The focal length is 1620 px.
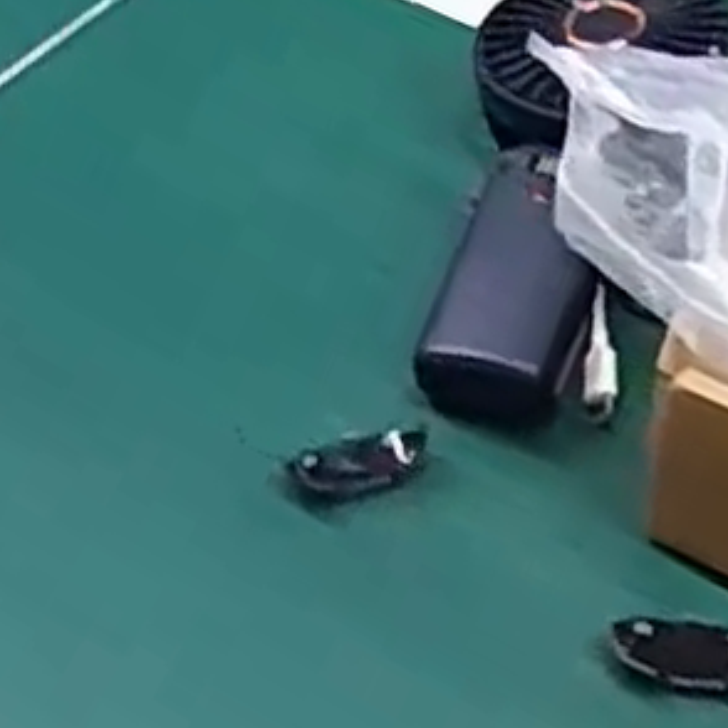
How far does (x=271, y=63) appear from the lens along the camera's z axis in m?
0.685

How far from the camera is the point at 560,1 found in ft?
1.868

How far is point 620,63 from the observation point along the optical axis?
0.469 m

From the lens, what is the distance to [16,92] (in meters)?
0.635

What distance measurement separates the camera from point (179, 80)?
26.27 inches

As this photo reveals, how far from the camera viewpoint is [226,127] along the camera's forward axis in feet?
2.193

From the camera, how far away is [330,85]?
0.689 m

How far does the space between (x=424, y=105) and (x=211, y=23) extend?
3.86 inches

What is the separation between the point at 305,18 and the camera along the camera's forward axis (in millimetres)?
692

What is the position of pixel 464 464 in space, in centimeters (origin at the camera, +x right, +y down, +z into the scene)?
(2.9, 2.9, 48.5)

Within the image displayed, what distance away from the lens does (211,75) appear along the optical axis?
674mm

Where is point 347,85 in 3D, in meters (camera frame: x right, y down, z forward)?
(-0.007, -0.120, 0.694)

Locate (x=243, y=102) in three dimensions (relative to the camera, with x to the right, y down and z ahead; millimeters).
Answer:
(-50, -110, 674)
